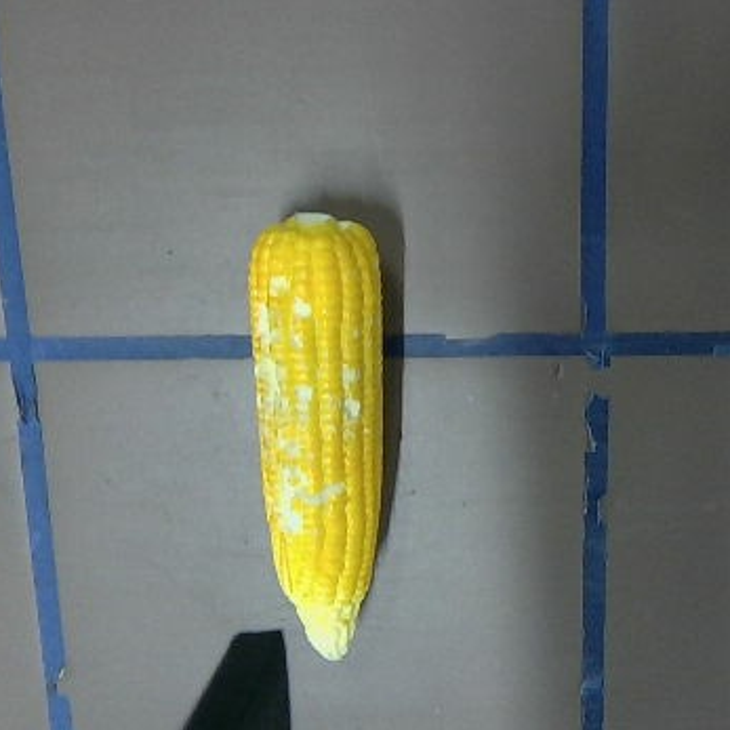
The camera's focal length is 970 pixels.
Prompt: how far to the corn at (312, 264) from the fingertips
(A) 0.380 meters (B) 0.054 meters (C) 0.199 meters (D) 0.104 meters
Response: (C)

